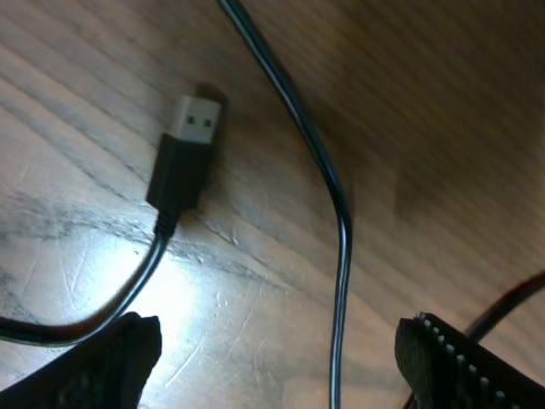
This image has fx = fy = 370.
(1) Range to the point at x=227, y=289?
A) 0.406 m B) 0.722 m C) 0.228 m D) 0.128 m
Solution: D
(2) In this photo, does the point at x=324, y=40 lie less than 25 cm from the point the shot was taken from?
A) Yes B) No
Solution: A
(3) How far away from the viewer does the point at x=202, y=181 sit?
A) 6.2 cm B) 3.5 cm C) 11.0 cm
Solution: C
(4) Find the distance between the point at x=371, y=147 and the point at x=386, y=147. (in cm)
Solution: 0.5 cm.
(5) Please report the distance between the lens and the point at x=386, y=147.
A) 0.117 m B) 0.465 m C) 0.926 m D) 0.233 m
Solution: A
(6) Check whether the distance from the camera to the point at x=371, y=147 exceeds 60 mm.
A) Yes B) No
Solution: A
